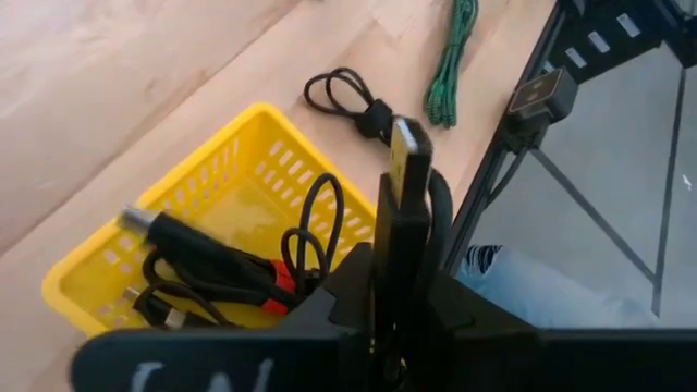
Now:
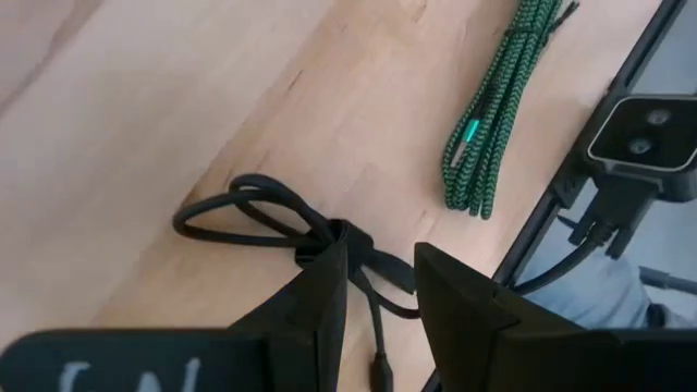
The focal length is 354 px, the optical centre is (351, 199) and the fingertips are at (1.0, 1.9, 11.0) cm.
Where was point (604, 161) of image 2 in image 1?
[519, 109]
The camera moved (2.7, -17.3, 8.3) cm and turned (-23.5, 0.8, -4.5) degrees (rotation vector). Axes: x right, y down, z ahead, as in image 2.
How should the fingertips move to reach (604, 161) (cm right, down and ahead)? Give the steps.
In image 1: (519, 109)
Lens distortion: small
Without the rotation = (519, 109) rotated by (23.5, -0.8, 4.5) degrees = (562, -55)
Disparity in y = -55 - 161 = -216 px
Pixels from centre = -55 - 199 = -254 px
Depth = (focal length * move down - pixels from centre * move ahead) / disparity = (354 * (-17.3) - (-254) * 8.3) / (-216) = (-6124.2 - (-2108.2)) / (-216) = -4016 / (-216) = 18.6 cm
Right of the camera ≈ 13.5 cm
Down from the camera ≈ -2.0 cm
Offset = (right, down, depth) - fingertips = (13.5, -2.0, 18.6) - (1.0, 1.9, 11.0) = (12.5, -3.9, 7.6) cm
If I closed now, would that point be between the fingertips? no
